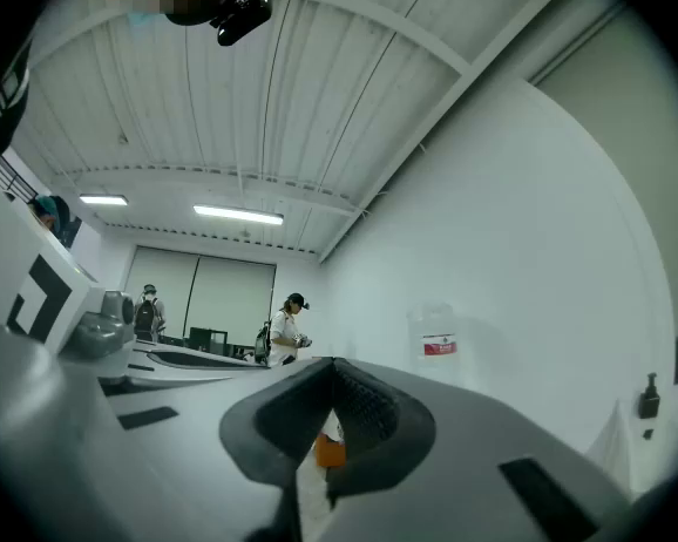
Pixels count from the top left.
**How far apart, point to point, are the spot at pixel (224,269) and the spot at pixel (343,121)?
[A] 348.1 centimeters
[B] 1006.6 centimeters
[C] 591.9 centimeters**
[A]

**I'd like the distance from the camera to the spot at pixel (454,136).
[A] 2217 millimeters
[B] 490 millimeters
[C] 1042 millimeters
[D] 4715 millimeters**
[C]

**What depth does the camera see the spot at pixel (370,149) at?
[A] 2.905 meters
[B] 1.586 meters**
[B]

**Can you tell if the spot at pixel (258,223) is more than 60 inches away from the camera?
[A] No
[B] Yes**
[B]

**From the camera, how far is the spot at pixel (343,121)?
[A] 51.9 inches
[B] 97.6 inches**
[A]

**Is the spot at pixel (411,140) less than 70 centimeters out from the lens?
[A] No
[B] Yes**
[A]

